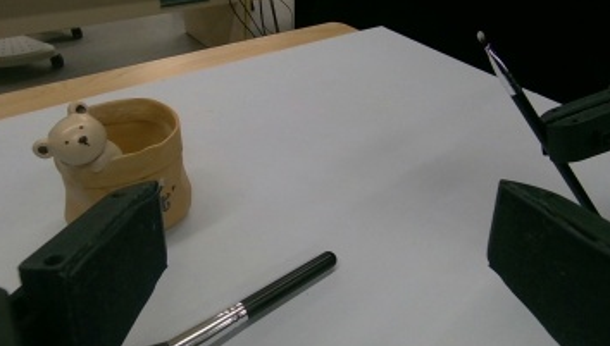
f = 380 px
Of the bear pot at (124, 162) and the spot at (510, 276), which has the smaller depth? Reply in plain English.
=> From the camera's viewpoint, the closer of the bear pot at (124, 162) and the spot at (510, 276) is the spot at (510, 276).
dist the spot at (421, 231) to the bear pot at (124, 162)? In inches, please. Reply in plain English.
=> The direct distance between the spot at (421, 231) and the bear pot at (124, 162) works out to 8.7 in.
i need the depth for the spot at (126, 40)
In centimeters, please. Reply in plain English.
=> The distance between the lens and the spot at (126, 40) is 193.0 cm.
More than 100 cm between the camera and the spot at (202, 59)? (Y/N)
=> N.
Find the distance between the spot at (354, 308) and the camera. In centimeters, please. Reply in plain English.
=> The camera sees the spot at (354, 308) at a depth of 23.9 cm.
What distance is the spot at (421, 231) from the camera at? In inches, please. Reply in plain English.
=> The distance between the lens and the spot at (421, 231) is 11.7 in.
